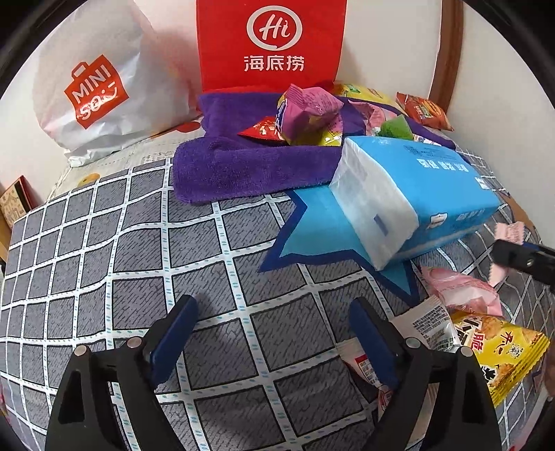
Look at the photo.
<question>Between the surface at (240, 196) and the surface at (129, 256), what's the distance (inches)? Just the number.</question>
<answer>3.8</answer>
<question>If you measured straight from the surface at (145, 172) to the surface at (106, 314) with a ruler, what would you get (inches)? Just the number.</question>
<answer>5.5</answer>
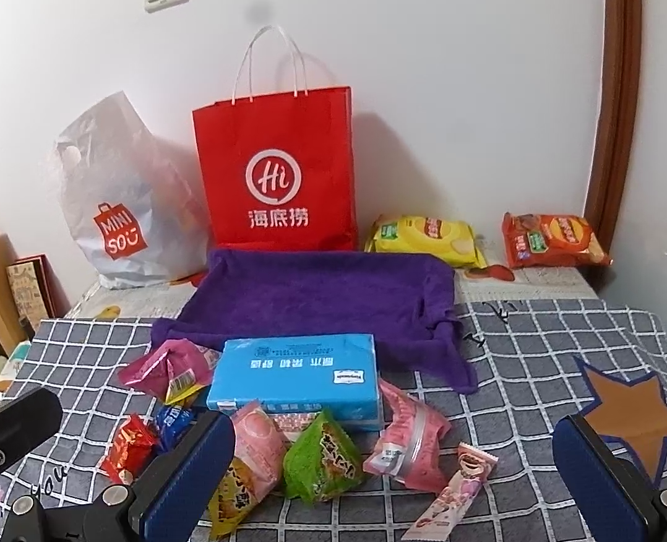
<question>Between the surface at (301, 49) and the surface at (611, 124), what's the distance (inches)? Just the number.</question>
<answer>21.9</answer>
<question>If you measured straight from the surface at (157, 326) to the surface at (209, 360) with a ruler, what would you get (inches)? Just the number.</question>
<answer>4.0</answer>
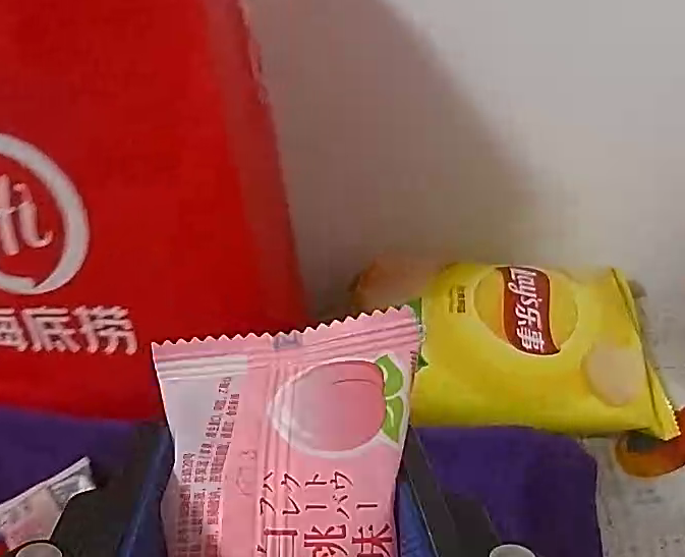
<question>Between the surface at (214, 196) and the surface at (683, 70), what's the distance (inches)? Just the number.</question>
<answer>11.6</answer>
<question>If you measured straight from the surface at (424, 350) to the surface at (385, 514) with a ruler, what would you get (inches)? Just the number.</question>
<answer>8.7</answer>
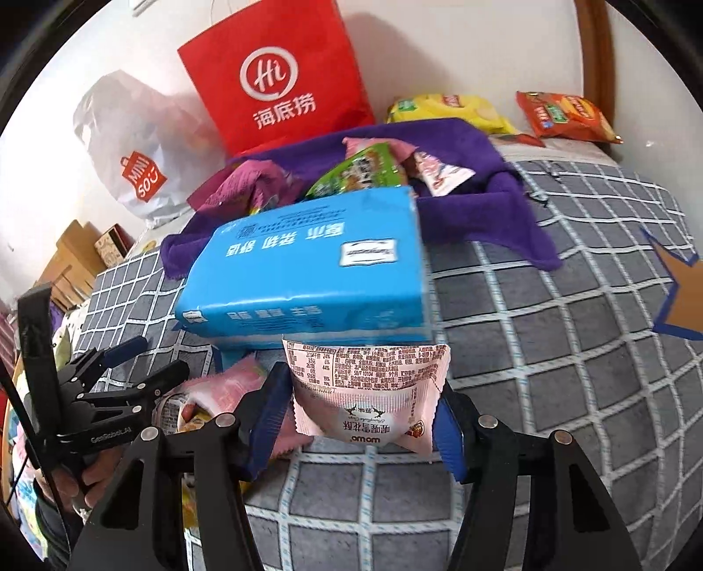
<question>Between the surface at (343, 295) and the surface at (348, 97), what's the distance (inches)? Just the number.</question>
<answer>12.2</answer>
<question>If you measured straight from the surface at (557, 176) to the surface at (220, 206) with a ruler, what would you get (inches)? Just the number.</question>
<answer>13.5</answer>
